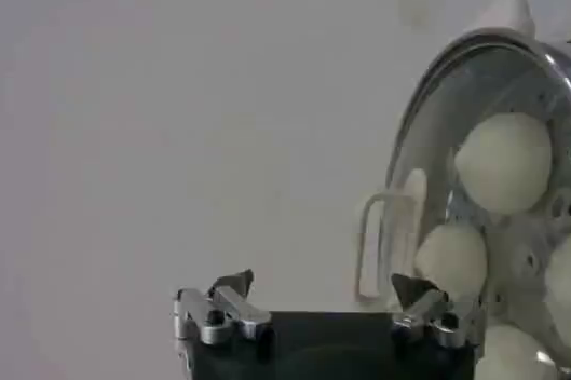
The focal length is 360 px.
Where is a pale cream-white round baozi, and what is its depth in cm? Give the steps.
Position in the image: (503, 160)
Edge pixels: (502, 113), (502, 213)
Apparent size = 213 - 113 = 100 px
Real size ~ 8.1 cm
Depth = focal length * real size / apparent size = 360 * 8.1 / 100 = 29.2 cm
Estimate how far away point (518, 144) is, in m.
0.271
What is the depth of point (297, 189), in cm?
54.1
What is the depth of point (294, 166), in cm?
54.2
